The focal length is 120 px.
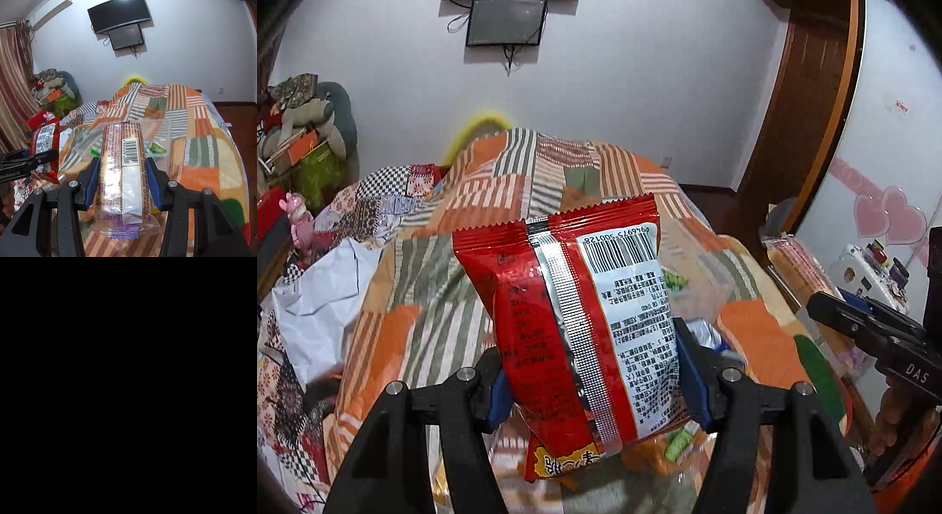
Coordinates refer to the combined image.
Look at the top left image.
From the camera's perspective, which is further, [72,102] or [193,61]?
[72,102]

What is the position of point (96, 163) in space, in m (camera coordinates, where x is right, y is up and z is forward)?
(-0.028, -0.030, 0.102)

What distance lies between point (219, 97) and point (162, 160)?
1817 millimetres

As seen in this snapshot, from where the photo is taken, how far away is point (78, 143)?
466 millimetres

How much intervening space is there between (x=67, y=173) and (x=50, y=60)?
2.107 metres

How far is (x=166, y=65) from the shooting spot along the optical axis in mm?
1359

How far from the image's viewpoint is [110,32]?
1.137 metres

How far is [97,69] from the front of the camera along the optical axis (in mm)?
1539

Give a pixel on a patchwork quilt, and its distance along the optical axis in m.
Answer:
(200,138), 0.330 m

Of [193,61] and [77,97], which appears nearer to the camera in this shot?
[193,61]

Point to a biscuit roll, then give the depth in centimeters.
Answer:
(123, 174), 9.4 centimeters

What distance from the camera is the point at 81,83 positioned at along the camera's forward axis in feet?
5.610

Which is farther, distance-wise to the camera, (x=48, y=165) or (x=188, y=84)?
(x=188, y=84)

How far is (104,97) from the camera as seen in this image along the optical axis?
5.870 feet

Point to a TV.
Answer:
(118, 14)

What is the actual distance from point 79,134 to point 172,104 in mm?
518

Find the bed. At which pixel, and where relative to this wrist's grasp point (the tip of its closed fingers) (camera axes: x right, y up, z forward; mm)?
[204,158], offset (202, -35, 135)

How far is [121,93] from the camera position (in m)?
0.909

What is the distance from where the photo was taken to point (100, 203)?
78mm

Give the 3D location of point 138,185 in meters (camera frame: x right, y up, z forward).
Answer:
(0.008, -0.043, 0.086)

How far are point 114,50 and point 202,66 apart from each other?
3.844 ft
